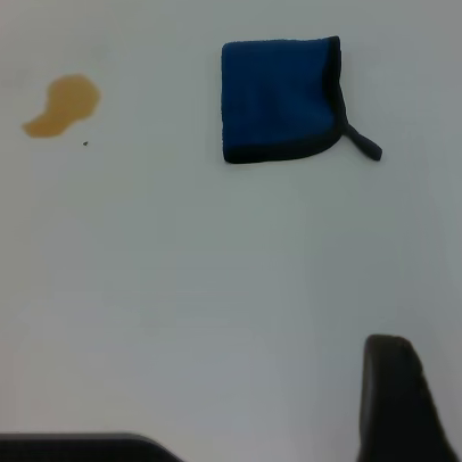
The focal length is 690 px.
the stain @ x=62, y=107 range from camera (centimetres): 61.8
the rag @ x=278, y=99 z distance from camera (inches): 23.5
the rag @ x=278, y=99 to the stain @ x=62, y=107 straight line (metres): 0.193
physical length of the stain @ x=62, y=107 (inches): 3.0
